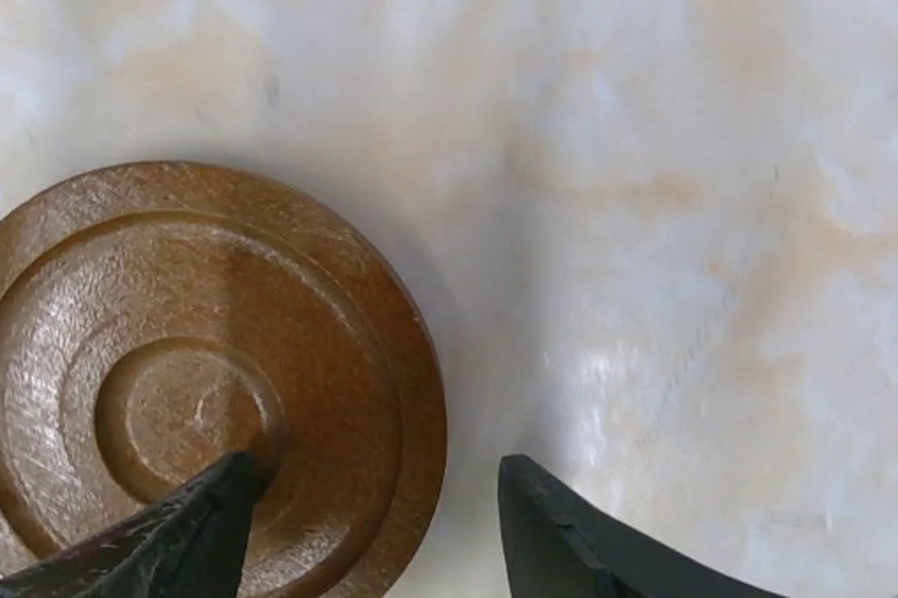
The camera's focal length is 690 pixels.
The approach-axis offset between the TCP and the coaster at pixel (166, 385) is 11 mm.
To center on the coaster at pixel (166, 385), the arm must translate left.
